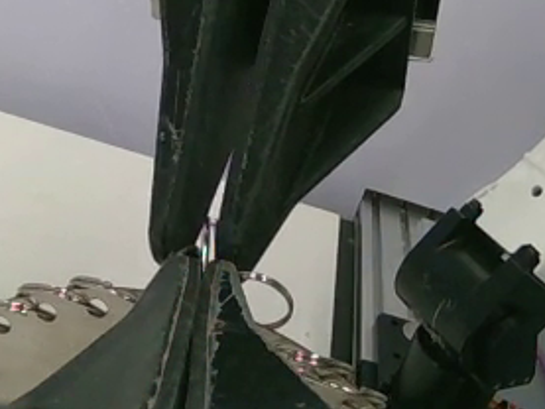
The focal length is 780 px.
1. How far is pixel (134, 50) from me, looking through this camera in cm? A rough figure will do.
~75 centimeters
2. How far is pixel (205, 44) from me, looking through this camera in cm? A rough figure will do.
~16 centimeters
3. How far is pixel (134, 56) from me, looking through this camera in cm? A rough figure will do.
~76 centimeters
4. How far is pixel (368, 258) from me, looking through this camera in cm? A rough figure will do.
~70 centimeters
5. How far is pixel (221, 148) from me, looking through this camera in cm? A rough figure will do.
~17 centimeters
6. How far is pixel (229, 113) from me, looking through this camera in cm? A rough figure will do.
~17 centimeters
